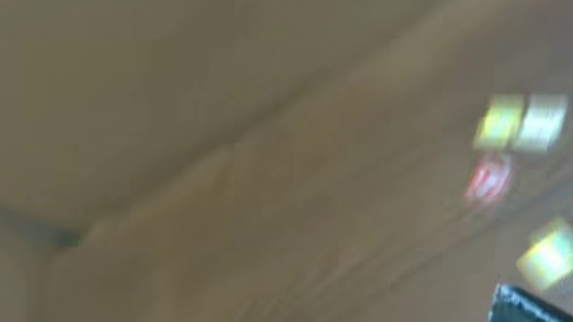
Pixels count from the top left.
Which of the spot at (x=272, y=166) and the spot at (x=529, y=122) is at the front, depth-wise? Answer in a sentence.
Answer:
Of the spot at (x=272, y=166) and the spot at (x=529, y=122), the one in front from the camera's view is the spot at (x=529, y=122).
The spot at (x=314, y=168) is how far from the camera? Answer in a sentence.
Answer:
The distance between the lens and the spot at (x=314, y=168) is 64.9 cm.
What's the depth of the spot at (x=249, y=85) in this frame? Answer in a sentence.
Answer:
Along the camera's viewing axis, the spot at (x=249, y=85) is 74.7 cm out.
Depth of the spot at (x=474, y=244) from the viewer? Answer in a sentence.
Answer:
From where the picture was taken, the spot at (x=474, y=244) is about 49.2 cm away.
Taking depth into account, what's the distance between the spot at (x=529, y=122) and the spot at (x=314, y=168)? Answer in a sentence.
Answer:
The spot at (x=529, y=122) and the spot at (x=314, y=168) are 24.2 cm apart.
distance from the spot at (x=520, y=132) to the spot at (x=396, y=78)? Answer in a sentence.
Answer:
The real-world distance between the spot at (x=520, y=132) and the spot at (x=396, y=78) is approximately 15.8 cm.
